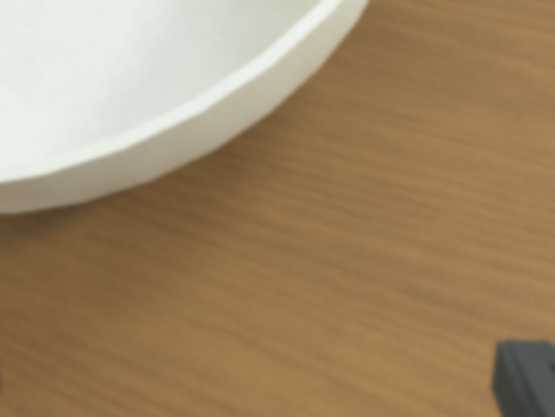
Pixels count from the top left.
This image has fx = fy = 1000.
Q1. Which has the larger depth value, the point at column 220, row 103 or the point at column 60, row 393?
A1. The point at column 60, row 393 is more distant.

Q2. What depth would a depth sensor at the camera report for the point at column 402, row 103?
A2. 230 mm from the camera.

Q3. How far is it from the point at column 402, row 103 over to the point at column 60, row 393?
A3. My estimate is 100 mm.

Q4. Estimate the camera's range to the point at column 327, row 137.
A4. Looks like 229 mm.

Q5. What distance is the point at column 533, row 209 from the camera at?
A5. About 210 mm from the camera.

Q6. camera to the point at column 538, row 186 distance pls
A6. That's 212 mm.

